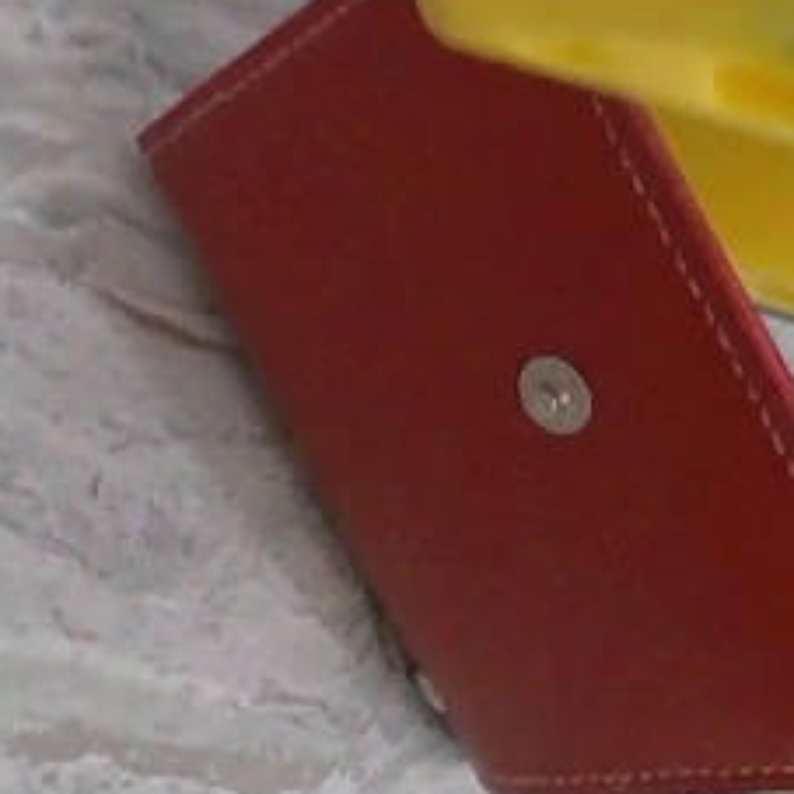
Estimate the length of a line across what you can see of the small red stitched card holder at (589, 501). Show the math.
Real size ≈ 10.2 cm
Opposite edges: (314, 3), (751, 789)
Apparent size = sqrt((751 - 314)^2 + (789 - 3)^2) = 899 px
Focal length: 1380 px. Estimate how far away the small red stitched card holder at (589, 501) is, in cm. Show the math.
Distance from the camera = focal length * real size / apparent size = 1380 * 10.2 / 899 = 15.7 cm
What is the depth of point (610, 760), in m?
0.171
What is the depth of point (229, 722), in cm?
18.3
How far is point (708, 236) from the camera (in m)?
0.133
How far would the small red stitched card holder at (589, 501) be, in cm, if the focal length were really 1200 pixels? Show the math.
Distance from the camera = focal length * real size / apparent size = 1200 * 10.2 / 899 = 13.6 cm
